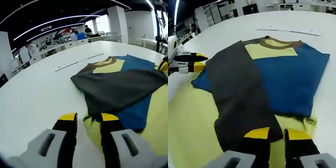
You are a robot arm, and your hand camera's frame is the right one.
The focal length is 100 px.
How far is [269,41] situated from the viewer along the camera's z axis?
0.293 meters

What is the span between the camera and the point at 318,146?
0.085m

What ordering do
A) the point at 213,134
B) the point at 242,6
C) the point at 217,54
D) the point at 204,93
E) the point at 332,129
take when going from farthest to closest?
the point at 242,6
the point at 217,54
the point at 204,93
the point at 213,134
the point at 332,129

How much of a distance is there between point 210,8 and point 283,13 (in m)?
6.277

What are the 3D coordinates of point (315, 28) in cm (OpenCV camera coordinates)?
(24.6, -23.1, 31.4)

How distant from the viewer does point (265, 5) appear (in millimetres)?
2200

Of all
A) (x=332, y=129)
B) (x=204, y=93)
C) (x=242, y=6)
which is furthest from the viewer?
(x=242, y=6)

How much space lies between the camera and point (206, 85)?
0.779 ft

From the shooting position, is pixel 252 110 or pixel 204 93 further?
pixel 204 93

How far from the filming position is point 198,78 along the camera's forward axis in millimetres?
276

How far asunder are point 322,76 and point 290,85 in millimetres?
63

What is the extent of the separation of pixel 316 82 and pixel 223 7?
689.5cm

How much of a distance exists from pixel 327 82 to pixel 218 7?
270.88 inches

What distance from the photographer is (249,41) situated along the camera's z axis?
347 millimetres

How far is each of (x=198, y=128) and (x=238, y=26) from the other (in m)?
0.686

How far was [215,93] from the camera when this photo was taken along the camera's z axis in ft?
0.672

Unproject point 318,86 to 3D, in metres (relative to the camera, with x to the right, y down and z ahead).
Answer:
(0.106, 0.004, 0.141)

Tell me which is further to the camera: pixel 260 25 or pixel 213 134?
pixel 260 25

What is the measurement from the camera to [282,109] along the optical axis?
13.1 cm

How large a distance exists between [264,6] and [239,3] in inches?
32.10

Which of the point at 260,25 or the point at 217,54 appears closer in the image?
the point at 217,54

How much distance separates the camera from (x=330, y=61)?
0.554 ft

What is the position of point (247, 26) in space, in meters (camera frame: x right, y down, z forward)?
(-0.042, -0.355, 0.572)
